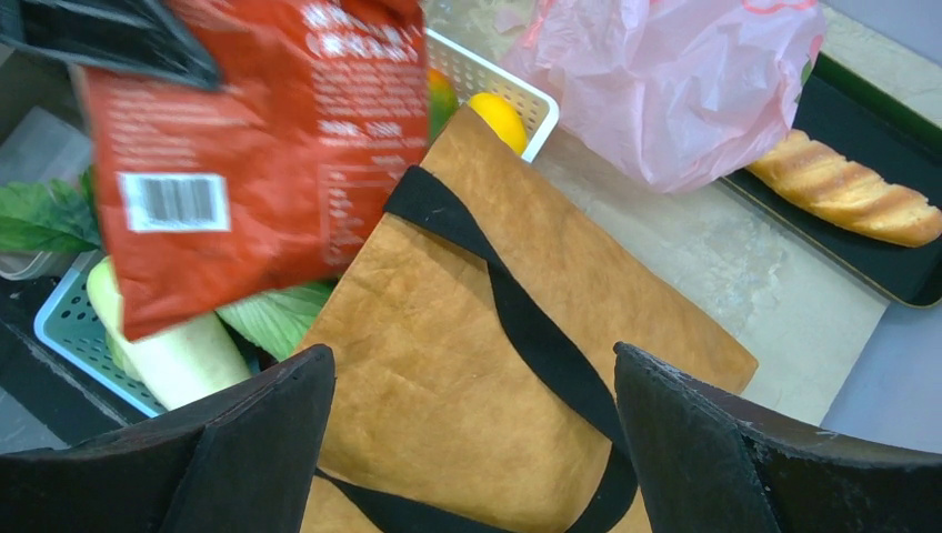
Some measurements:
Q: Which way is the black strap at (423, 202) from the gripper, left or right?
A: left
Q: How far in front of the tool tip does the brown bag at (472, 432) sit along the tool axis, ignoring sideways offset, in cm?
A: 5.8
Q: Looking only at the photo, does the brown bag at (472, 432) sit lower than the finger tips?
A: yes
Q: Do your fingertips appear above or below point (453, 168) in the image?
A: below
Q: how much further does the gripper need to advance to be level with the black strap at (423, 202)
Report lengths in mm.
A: 151
